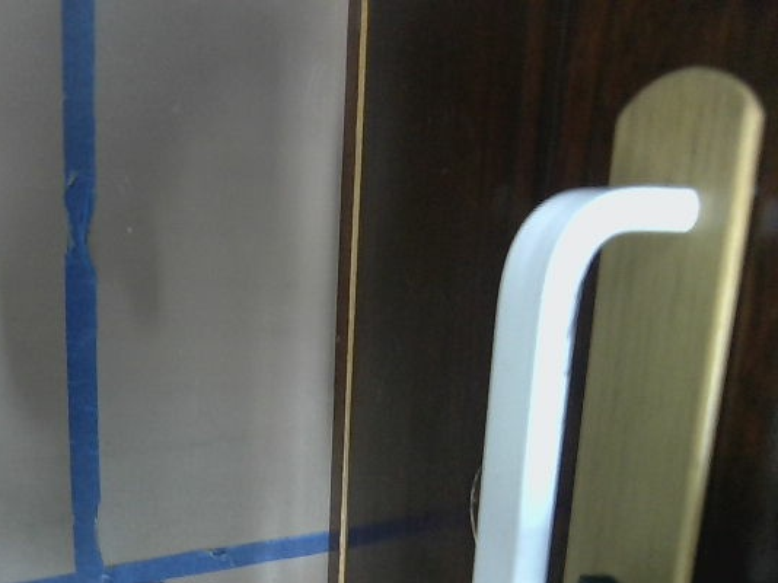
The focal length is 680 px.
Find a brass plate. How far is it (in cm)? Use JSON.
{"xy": [675, 363], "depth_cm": 12.4}
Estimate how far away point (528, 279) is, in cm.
11.4
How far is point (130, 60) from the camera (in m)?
0.227
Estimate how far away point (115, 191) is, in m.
0.234
